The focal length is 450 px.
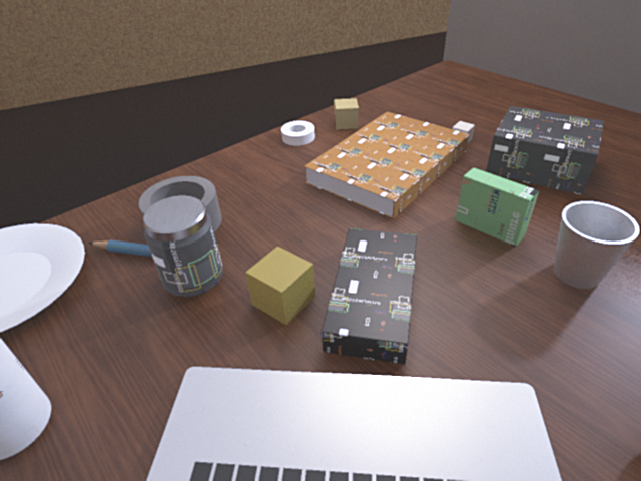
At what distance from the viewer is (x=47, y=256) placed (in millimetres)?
612

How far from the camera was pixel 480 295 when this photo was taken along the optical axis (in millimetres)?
531

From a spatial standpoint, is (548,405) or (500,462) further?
(548,405)

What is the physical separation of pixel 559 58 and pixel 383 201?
0.592 meters

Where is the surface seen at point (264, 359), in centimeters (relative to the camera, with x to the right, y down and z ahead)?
(-5.8, 12.5, 47.5)

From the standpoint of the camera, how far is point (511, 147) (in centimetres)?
68.3

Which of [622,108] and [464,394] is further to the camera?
[622,108]

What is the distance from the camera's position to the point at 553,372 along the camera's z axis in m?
0.448

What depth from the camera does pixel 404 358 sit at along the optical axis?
0.455 m

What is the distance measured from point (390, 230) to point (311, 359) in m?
0.233

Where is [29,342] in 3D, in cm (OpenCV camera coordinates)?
(-32.6, 11.4, 50.6)

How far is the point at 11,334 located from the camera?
0.516m

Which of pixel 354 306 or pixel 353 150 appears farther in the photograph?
pixel 353 150

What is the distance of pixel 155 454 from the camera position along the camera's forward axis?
391mm

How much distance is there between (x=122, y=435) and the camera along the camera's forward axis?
0.417 metres

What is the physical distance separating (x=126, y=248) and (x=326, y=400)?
1.150 feet

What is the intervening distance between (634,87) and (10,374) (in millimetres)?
1058
